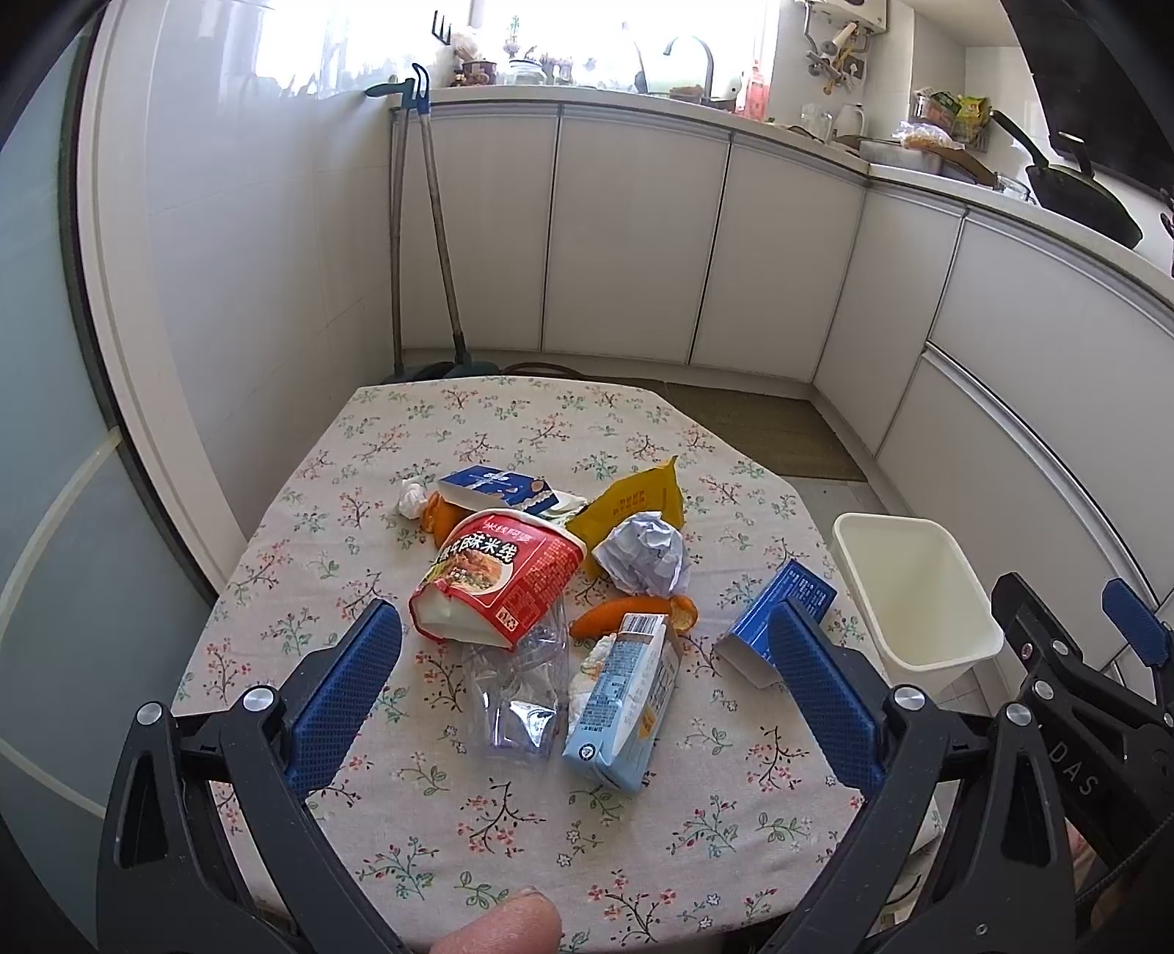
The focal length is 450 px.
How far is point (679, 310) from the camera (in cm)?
112.2
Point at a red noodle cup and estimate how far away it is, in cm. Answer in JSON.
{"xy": [499, 571], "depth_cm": 29.8}
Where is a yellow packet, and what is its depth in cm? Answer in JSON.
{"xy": [654, 488], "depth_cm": 42.7}
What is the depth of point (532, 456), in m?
0.519
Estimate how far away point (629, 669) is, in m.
0.277
